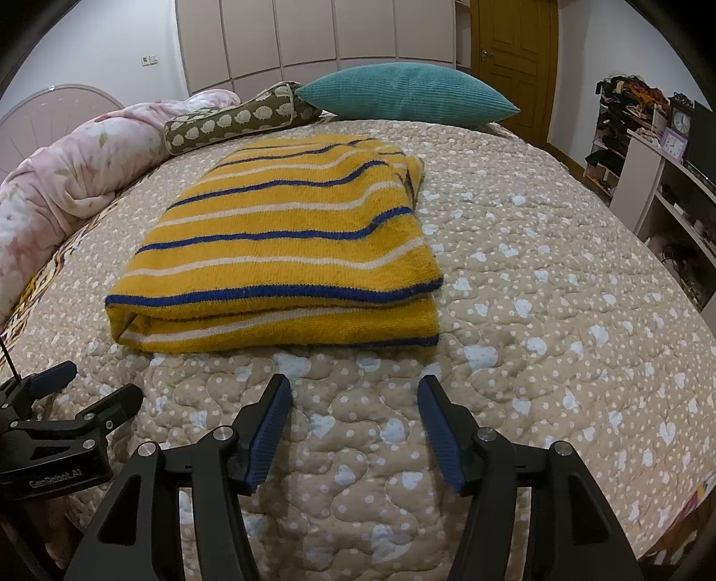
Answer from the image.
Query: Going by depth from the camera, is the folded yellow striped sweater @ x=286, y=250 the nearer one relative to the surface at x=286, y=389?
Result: no
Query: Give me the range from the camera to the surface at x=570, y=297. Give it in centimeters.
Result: Around 14.9 cm.
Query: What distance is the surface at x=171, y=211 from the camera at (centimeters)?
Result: 16.3 cm, roughly.
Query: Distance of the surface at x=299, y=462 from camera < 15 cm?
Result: yes
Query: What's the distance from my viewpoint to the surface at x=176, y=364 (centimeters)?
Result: Close to 13.6 cm.
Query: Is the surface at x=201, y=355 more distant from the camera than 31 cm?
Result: no
